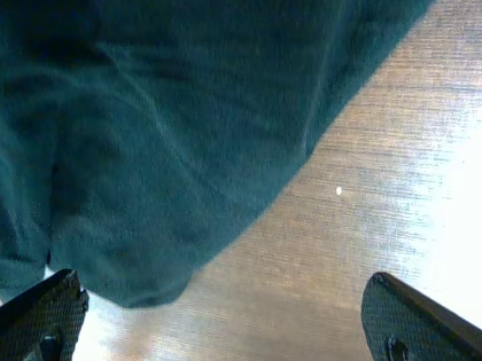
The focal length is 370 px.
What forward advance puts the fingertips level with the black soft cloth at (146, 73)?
Around 7.8 centimetres to go.
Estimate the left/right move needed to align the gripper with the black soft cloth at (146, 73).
3.1 centimetres to the left, approximately.
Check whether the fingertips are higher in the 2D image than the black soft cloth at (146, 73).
No.
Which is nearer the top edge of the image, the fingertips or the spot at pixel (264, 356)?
The fingertips are closer to the top edge than the spot at pixel (264, 356).
